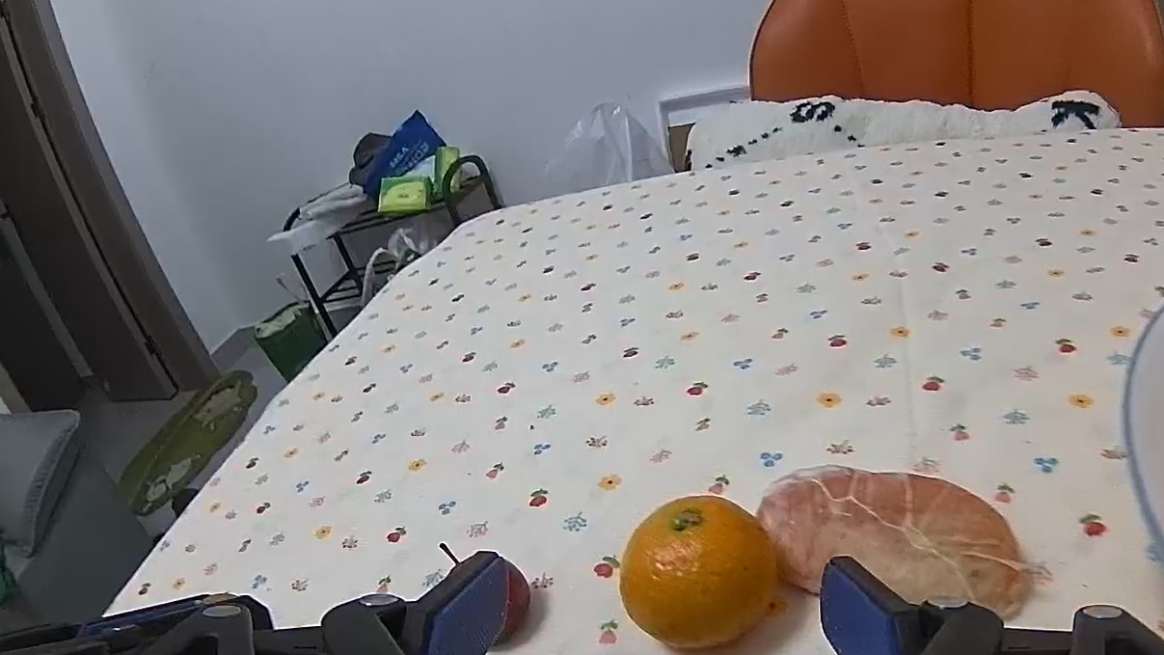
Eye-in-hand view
[INFO] gripper opening for the orange seen at (697, 564): 0.039 metres
[INFO] the orange seen at (697, 564) z distance from camera: 0.166 metres
[INFO] the peeled pomelo wedge depth from viewpoint: 0.168 metres
